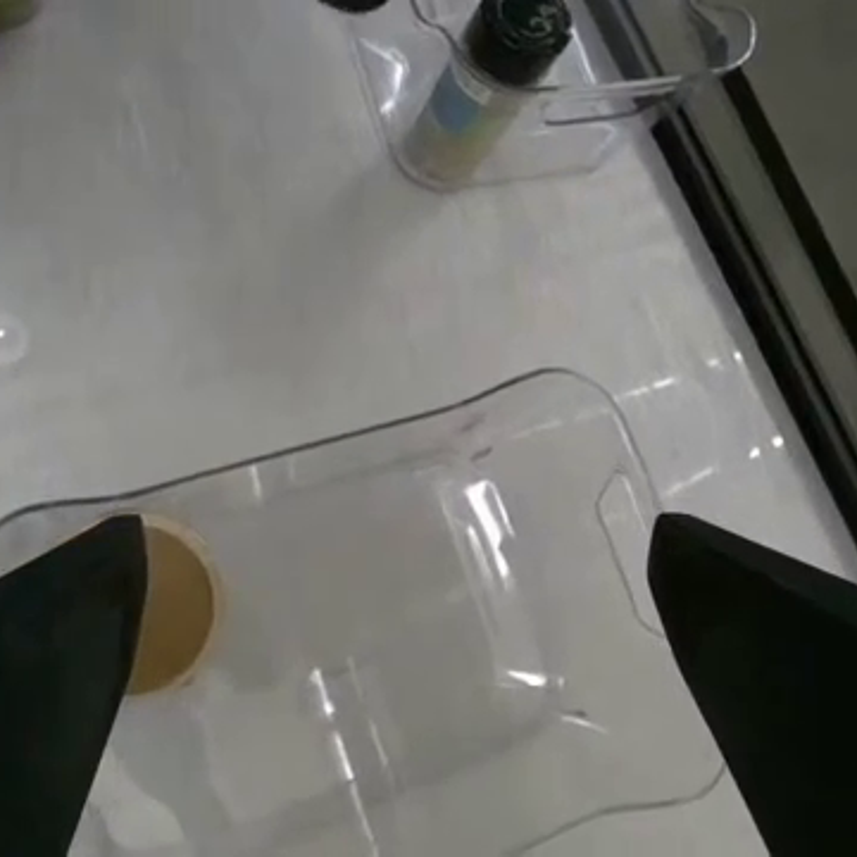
how far forward along the gripper's pointing direction is the tan-lidded jar relative to the finger tips
No need to be exact.
About 12 centimetres.
Left or right: which way must the jaws travel to line up with the tan-lidded jar?
Left.
Using the camera on my hand, how far up or down is the tan-lidded jar from where I point? No need to be exact.
Down by 9 centimetres.
